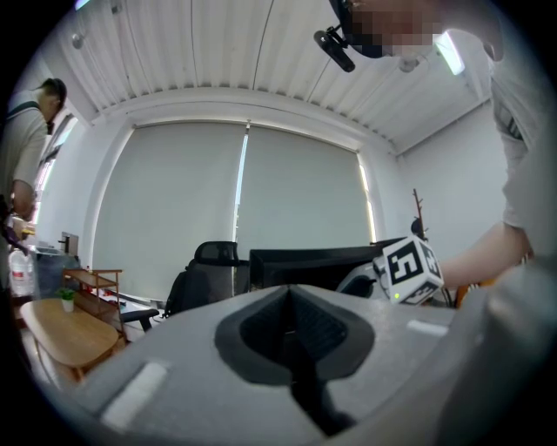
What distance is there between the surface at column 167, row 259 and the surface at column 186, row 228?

Around 34.5 cm

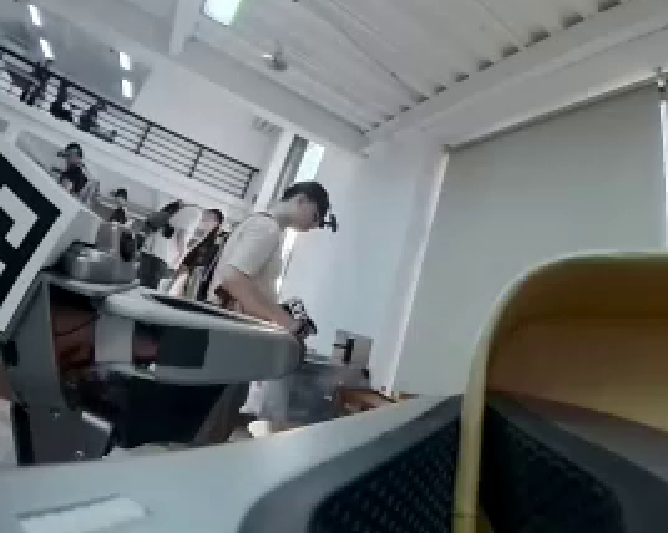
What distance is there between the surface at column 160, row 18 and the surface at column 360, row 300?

Around 273.8 cm

